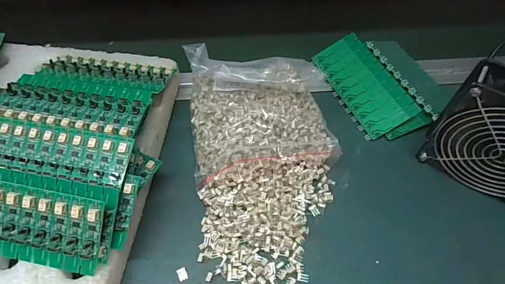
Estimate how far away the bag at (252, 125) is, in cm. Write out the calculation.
Edge pixels: (193, 149), (341, 149)
True size ≈ 16.3 cm
Size in pixels = 341 − 193 = 148 px
Focal length ≈ 330 px
Depth = focal length × true size / size in pixels = 330 × 16.3 / 148 = 36.3 cm
